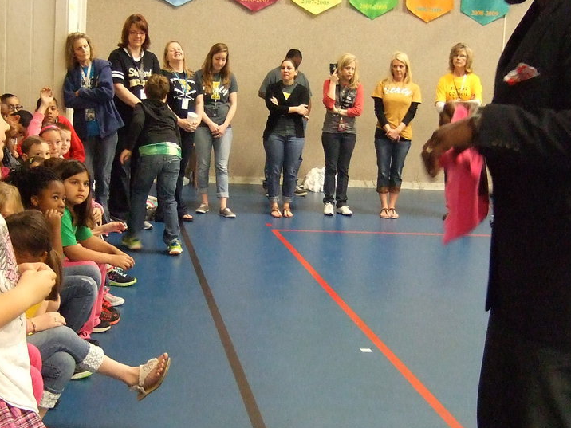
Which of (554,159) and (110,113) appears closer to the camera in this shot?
(554,159)

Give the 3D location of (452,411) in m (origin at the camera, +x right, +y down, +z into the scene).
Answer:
(0.65, 0.77, 3.19)

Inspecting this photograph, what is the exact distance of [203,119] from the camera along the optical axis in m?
6.93

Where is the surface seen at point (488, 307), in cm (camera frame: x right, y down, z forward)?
(43, 20, 173)

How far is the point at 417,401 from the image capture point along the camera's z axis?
10.7 feet

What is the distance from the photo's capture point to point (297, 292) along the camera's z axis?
4.79 metres

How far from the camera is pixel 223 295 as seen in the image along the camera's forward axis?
466 cm

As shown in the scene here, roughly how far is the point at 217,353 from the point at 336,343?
0.61 m

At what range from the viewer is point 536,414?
1.56 metres

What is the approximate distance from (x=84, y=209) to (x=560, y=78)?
2.72 m

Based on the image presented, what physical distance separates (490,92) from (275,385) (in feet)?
24.3

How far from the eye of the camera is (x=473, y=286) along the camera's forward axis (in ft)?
17.1

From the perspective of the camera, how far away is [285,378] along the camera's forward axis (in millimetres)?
3415

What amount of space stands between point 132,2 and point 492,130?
8.31m

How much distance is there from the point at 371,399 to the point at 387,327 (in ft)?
3.25

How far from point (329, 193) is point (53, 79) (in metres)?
2.85

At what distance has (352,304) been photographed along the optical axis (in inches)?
181

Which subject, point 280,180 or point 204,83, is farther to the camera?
point 280,180

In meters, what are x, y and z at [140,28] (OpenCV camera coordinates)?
(-1.16, -1.49, 6.32)

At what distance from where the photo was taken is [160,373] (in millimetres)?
2745

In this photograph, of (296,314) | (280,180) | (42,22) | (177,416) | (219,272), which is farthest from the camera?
(280,180)

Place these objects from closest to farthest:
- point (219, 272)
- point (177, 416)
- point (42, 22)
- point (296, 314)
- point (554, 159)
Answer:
point (554, 159) → point (177, 416) → point (296, 314) → point (219, 272) → point (42, 22)

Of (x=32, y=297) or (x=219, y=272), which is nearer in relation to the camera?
(x=32, y=297)
